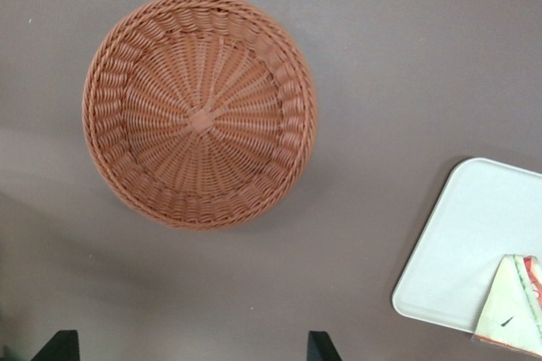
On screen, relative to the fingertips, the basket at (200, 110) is higher.
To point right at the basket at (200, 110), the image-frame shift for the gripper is up.
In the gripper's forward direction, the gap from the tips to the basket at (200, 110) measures 38 centimetres.
